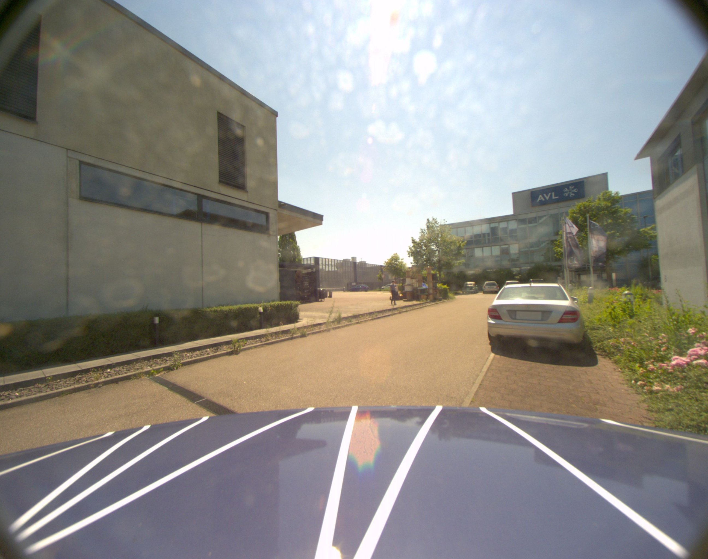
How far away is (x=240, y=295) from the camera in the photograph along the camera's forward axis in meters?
9.16

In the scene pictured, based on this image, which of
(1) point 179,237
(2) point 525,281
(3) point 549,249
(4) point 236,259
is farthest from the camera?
(3) point 549,249

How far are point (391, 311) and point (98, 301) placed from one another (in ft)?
38.0

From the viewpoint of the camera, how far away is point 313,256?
63303 mm

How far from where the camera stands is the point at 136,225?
6861mm

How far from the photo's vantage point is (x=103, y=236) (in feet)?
20.7

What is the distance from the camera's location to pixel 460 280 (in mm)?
36839

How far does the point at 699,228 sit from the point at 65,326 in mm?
21468

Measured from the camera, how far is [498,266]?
38.0 metres

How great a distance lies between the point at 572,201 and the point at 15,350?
47.3 metres

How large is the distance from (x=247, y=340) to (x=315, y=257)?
56949 mm

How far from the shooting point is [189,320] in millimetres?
6706

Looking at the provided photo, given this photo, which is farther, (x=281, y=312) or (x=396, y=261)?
(x=396, y=261)

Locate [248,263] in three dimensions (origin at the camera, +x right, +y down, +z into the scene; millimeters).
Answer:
(-4072, -730, 9505)

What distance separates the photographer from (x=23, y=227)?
5308 mm

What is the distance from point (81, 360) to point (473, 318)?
1264 cm

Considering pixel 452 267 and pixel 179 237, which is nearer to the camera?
pixel 179 237

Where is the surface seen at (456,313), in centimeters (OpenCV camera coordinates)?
(535, 164, 1314)

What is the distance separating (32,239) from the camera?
17.7ft

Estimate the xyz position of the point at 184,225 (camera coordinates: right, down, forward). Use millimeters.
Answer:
(-5370, -1771, 7814)

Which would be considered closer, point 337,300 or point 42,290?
point 42,290

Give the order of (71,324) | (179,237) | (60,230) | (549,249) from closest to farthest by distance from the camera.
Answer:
1. (71,324)
2. (60,230)
3. (179,237)
4. (549,249)

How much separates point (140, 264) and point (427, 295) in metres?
20.0
